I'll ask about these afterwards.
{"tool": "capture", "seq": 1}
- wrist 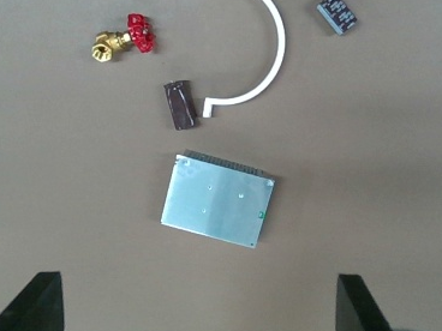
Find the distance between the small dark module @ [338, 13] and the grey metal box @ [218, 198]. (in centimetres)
Approximately 27.7cm.
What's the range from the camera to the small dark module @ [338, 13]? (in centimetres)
I'd say 55.1cm.
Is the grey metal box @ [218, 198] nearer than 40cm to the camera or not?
no
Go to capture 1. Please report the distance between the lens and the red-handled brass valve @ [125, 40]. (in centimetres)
About 57.6cm from the camera.
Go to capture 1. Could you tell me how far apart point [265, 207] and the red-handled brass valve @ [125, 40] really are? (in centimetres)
roughly 27.8cm
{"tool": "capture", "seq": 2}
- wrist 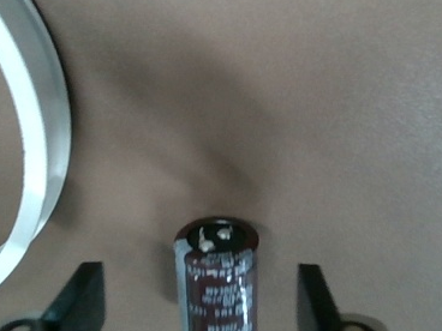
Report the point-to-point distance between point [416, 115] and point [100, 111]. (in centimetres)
11.3cm or so.
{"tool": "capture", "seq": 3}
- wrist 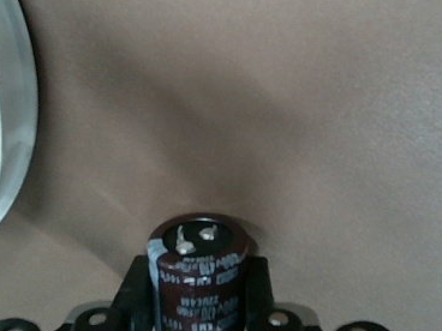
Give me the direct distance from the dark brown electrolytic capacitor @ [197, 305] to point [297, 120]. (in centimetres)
That's roughly 6.2cm.
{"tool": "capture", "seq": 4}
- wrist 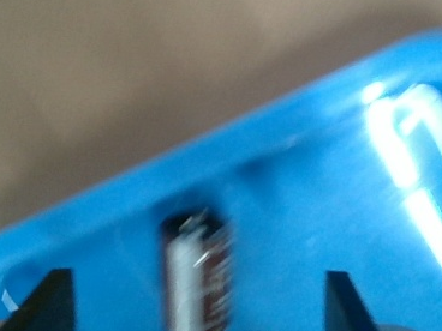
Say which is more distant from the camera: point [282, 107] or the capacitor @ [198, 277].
The capacitor @ [198, 277] is the more distant one.
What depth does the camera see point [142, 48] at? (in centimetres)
It's 18.6cm away.
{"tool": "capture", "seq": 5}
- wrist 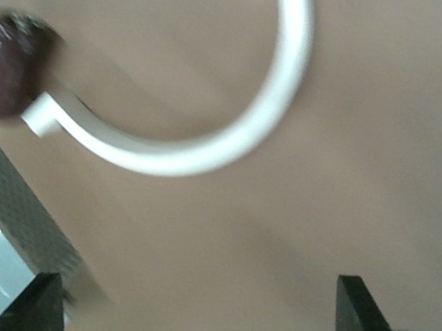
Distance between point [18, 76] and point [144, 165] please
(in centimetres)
roughly 9.0cm
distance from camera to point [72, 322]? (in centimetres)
About 35.7cm.
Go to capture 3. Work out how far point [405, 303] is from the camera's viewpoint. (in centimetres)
The depth is 16.9cm.
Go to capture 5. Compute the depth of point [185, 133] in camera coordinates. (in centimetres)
Somewhere near 27.2cm.
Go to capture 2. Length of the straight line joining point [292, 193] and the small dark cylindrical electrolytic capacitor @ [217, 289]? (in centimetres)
That's roughly 4.5cm.
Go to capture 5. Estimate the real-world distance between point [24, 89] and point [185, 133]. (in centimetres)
Close to 9.9cm.
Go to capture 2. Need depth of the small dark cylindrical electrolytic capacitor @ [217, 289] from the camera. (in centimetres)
It's about 16.3cm away.
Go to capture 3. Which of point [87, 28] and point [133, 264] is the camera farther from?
Point [133, 264] is further.
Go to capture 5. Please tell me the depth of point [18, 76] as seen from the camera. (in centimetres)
26.4cm from the camera.
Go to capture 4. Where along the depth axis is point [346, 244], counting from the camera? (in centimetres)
Looks like 20.3cm.
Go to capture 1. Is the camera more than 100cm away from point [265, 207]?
no
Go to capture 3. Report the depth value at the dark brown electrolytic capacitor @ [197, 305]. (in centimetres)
13.7cm from the camera.
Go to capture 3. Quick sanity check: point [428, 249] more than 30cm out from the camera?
no
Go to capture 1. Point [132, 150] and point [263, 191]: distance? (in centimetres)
About 18.8cm, straight-line.
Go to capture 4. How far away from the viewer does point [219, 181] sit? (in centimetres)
Point [219, 181] sits about 19.8cm away.
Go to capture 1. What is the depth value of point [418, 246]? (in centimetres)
It's roughly 64.9cm from the lens.
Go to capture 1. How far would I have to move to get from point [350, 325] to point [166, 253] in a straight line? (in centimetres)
approx 55.9cm
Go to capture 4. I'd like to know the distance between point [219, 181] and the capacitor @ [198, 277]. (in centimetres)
That's roughly 4.2cm.
